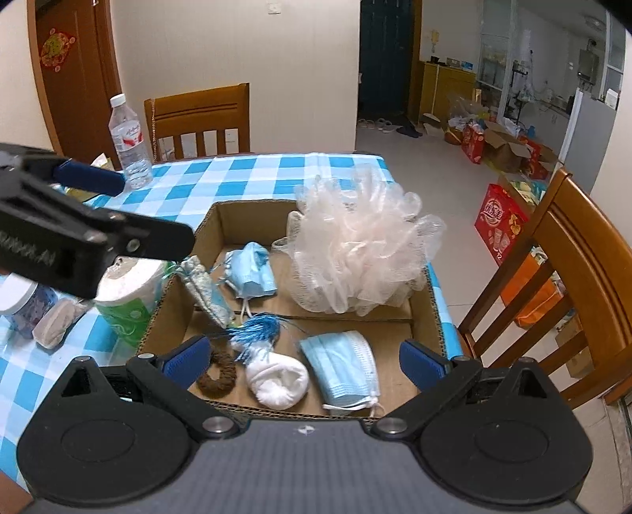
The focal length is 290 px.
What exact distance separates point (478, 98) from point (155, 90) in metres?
3.638

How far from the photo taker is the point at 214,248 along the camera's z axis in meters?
0.375

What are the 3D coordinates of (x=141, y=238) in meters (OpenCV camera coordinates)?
(-0.069, -0.014, 0.108)

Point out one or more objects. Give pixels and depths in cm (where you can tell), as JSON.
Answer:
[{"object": "rolled white sock", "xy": [275, 382], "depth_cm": 24.2}, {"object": "brown hair tie", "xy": [217, 373]}, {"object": "flat face mask", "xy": [342, 365], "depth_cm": 24.1}, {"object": "tissue pack", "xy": [126, 294], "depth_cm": 23.2}, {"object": "small grey pouch", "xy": [57, 322], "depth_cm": 29.6}]

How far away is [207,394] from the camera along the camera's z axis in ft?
0.837

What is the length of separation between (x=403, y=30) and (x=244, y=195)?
384.0 cm

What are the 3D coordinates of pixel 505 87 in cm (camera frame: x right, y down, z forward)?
(240.9, -224.0, 242.2)

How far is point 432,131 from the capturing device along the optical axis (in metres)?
3.062

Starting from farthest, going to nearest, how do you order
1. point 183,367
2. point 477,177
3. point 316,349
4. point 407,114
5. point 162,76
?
point 407,114
point 477,177
point 162,76
point 316,349
point 183,367

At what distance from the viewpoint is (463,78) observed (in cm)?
265.7

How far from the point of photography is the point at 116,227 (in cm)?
9.3

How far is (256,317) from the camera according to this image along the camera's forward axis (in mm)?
308

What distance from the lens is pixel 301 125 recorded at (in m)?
1.978

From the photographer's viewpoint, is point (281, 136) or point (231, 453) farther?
point (281, 136)

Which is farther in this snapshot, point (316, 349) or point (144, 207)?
point (144, 207)

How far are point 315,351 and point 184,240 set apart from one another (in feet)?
0.551

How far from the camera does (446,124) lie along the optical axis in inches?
120.09

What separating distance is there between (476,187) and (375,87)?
6.817 feet
